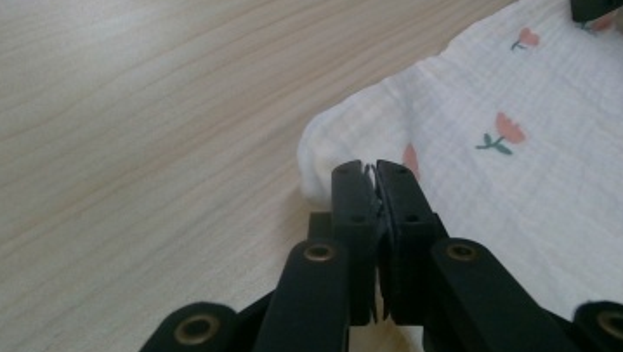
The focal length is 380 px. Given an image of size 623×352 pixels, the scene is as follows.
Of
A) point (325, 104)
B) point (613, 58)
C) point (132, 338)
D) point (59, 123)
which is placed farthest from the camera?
point (613, 58)

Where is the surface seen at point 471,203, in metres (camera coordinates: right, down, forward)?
(0.062, 0.011, 0.143)

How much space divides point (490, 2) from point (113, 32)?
0.216 m

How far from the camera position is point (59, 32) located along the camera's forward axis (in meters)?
0.158

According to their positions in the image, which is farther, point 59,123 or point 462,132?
point 462,132

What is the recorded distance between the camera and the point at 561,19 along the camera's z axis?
22.6 cm

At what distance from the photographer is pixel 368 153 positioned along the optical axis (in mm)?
138

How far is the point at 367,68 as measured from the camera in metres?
0.179

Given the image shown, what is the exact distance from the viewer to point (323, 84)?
0.169m

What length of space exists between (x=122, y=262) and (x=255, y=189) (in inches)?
1.86

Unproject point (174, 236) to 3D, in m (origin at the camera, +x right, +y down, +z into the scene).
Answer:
(-0.044, 0.019, 0.124)

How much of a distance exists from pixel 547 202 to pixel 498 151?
0.029 metres

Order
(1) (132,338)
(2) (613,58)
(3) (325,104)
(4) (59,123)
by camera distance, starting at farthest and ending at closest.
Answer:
(2) (613,58), (3) (325,104), (4) (59,123), (1) (132,338)

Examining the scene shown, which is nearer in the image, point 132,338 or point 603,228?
point 132,338

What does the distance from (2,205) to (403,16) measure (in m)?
0.197

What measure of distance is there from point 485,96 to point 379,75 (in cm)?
5.5

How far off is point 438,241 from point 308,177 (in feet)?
0.201

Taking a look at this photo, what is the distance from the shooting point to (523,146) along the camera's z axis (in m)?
0.169

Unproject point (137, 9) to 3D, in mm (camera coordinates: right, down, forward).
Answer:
(-79, -76, 173)

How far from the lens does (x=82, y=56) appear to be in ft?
0.505

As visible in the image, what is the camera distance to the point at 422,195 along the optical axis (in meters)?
0.088

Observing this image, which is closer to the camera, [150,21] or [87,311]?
[87,311]

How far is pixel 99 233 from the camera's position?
0.120 m
